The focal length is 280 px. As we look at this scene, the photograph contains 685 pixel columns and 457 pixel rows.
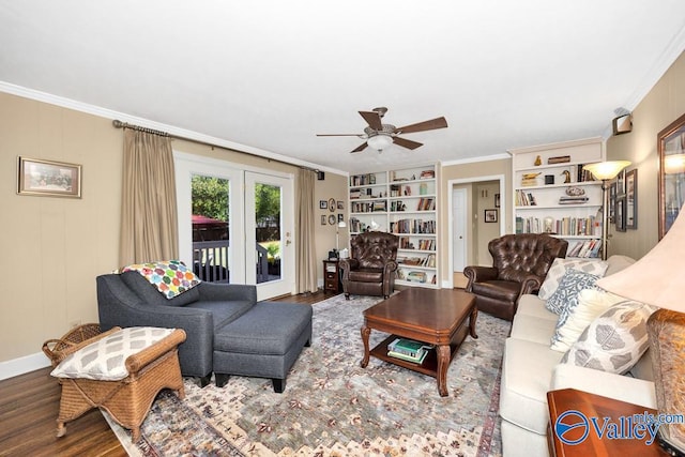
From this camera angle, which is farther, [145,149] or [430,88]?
[145,149]

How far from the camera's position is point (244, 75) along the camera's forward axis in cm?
214

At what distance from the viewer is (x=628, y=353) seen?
1205 millimetres

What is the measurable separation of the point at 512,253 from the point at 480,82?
2.55 metres

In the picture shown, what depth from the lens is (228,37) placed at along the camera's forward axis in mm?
1716

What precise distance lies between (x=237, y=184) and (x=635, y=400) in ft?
13.6

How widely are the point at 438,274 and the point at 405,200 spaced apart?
63.8 inches

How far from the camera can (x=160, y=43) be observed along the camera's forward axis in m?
1.75

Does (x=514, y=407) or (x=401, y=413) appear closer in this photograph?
(x=514, y=407)

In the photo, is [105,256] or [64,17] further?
[105,256]

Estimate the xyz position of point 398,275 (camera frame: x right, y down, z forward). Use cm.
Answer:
(114, 95, 564)

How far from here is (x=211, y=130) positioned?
3324 mm

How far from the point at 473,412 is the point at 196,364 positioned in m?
1.93

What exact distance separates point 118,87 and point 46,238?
1.46m

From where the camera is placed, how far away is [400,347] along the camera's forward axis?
89.7 inches

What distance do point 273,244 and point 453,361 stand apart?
3179 millimetres

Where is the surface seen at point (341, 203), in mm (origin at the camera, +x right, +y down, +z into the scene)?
(-12, -531, 6016)

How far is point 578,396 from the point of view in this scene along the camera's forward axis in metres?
0.99

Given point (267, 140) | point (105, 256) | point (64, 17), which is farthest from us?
point (267, 140)

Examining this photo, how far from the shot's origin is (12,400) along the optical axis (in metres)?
1.95

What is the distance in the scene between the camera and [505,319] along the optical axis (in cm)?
328

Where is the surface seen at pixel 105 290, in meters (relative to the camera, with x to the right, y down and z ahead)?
(-1.82, 0.48, 2.14)

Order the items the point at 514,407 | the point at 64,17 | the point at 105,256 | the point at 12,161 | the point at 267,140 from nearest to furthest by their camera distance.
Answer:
the point at 514,407, the point at 64,17, the point at 12,161, the point at 105,256, the point at 267,140
